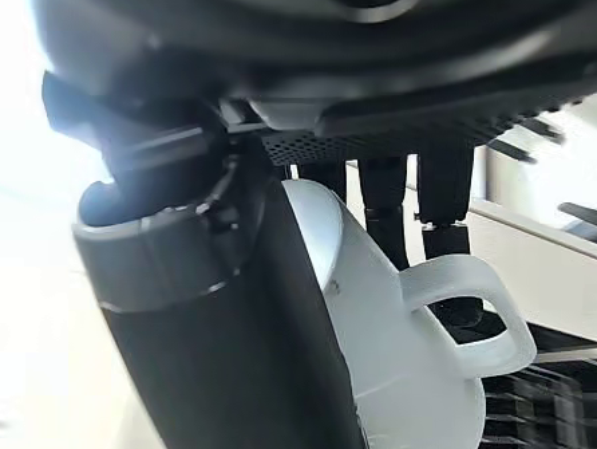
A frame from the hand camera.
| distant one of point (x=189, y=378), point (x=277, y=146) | point (x=277, y=146) |
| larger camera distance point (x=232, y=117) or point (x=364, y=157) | point (x=364, y=157) |
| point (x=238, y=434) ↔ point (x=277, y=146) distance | 6.2 cm |
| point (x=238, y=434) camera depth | 7.3 cm |
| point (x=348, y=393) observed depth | 8.4 cm |
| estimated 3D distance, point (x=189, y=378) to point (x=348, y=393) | 3.4 cm |
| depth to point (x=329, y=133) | 6.7 cm |
